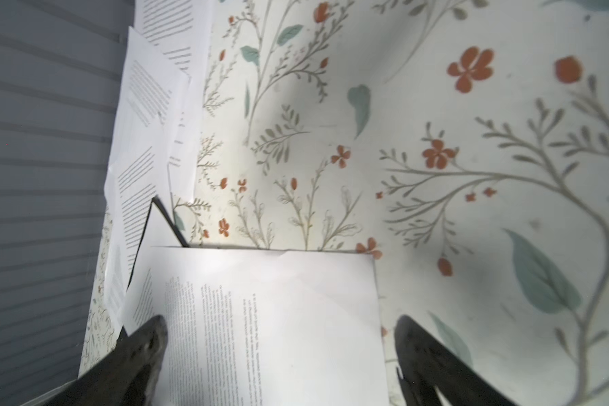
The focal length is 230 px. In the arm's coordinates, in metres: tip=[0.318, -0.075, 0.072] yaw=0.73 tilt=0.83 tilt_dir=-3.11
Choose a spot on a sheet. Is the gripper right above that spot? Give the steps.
Sheet: at (272, 318)
Spot straight below the gripper: (343, 287)
Offset right in the picture ≈ -0.060 m
Offset up in the picture ≈ -0.036 m
Picture right, in the arm's axes = (cos(yaw), sin(yaw)) = (cos(0.73), sin(0.73)) = (0.745, 0.667)
Picture up, in the arm's axes = (-sin(yaw), cos(yaw)) = (-0.667, 0.745)
Move = offset right · picture right + offset up · picture up = -0.060 · (0.745, 0.667) + (-0.036) · (-0.667, 0.745) = (-0.021, -0.067) m
Target = tip + move = (0.318, -0.075) + (-0.021, -0.067) = (0.297, -0.142) m
Distance to move = √((-0.021)² + (-0.067)²) = 0.070 m
Lined up (within 0.02 m)? 0.070 ≥ 0.02, so no
